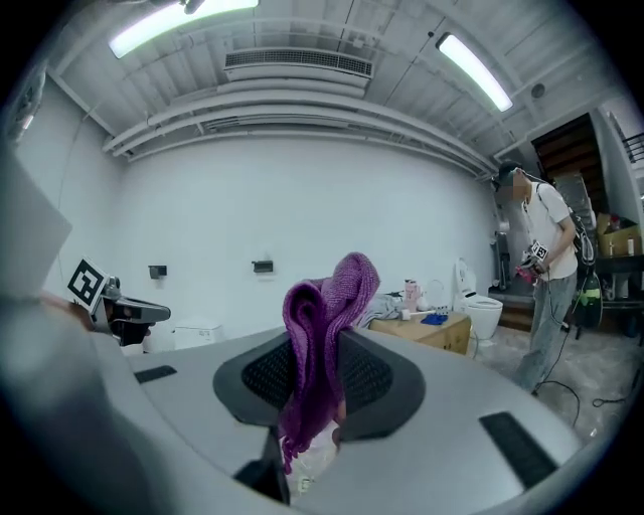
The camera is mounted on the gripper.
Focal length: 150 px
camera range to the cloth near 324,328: 91mm.
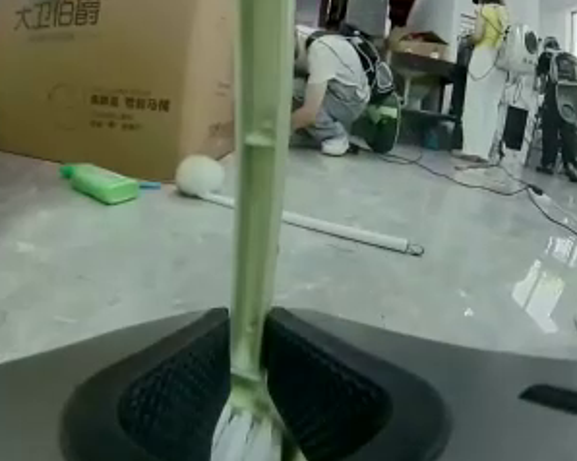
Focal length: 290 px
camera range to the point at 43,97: 553mm.
